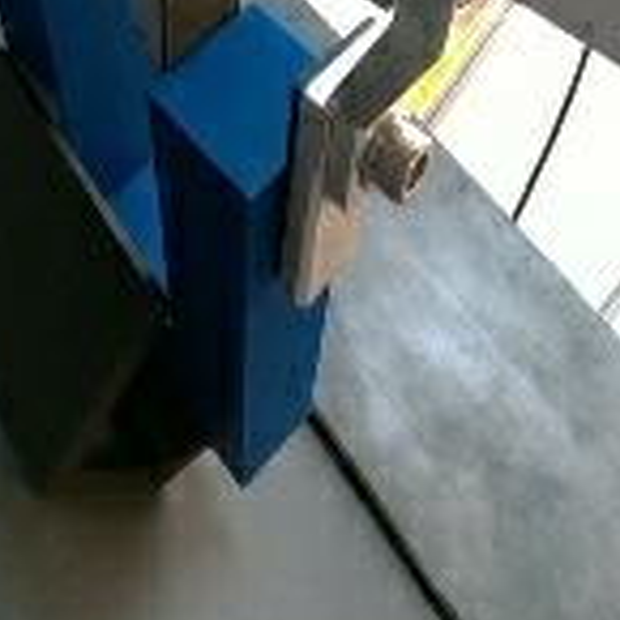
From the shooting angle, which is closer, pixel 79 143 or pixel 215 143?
pixel 215 143

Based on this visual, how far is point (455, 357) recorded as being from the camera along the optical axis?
0.417m

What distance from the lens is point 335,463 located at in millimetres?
372

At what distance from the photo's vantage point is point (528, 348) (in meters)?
0.433

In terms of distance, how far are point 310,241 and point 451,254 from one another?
343 millimetres

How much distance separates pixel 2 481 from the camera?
0.148 metres

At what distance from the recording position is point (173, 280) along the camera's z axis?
0.153 metres

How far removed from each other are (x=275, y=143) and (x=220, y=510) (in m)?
0.130

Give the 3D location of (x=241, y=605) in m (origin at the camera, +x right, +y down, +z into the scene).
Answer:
(-0.021, 0.067, 0.200)

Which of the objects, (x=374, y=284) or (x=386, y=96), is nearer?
(x=386, y=96)

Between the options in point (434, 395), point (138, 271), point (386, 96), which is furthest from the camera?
point (434, 395)

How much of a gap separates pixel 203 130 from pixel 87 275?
48 mm

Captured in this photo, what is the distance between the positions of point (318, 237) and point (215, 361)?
4.6 centimetres

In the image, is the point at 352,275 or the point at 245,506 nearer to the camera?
the point at 245,506

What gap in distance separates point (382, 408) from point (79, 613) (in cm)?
26.3

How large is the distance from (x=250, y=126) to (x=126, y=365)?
0.173 feet

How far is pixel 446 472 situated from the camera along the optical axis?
1.242 feet

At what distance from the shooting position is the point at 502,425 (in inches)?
15.79

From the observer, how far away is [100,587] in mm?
153

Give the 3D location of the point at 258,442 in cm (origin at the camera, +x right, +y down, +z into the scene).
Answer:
(-1.4, 2.7, 17.9)

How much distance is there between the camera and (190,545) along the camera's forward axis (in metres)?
0.198

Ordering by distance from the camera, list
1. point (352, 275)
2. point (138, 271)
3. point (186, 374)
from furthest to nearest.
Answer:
point (352, 275) > point (186, 374) > point (138, 271)

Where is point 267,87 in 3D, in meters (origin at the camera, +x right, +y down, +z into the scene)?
(-0.009, -0.032, 0.131)
